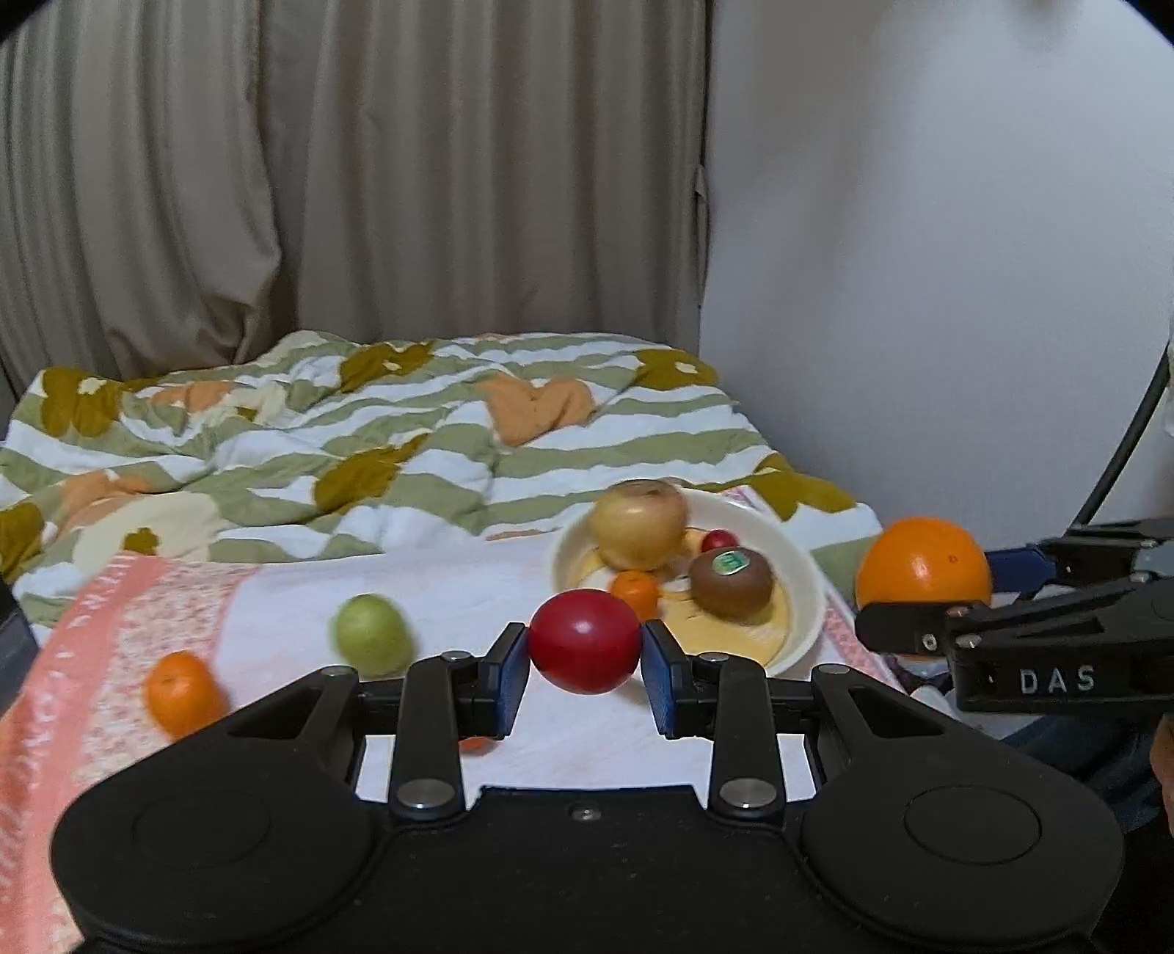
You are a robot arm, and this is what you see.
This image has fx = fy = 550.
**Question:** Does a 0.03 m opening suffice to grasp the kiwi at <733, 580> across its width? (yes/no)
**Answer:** No.

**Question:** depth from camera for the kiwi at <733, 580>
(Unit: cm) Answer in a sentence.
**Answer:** The depth of the kiwi at <733, 580> is 36.3 cm.

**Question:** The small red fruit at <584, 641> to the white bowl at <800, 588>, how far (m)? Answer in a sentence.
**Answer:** The actual distance between the small red fruit at <584, 641> and the white bowl at <800, 588> is close to 0.298 m.

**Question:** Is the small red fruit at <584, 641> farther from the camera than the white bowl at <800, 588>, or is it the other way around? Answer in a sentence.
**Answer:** Seen from the camera, of the small red fruit at <584, 641> and the white bowl at <800, 588> the further one is the white bowl.

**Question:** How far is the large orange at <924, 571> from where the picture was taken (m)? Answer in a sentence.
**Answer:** The distance between the lens and the large orange at <924, 571> is 0.168 m.

